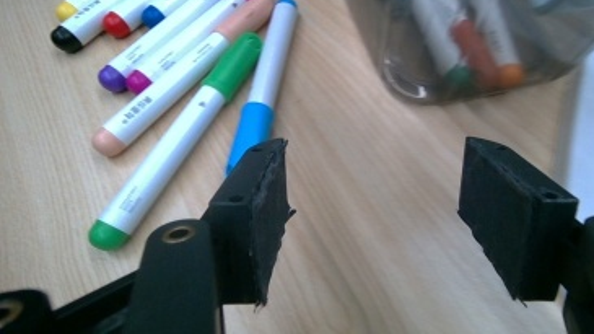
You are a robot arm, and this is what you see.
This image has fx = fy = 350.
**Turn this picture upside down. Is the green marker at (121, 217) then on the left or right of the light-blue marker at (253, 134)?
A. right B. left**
A.

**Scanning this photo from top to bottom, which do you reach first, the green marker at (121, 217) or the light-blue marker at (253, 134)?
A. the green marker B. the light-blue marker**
B.

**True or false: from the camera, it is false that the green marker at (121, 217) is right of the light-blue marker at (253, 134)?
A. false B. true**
B.

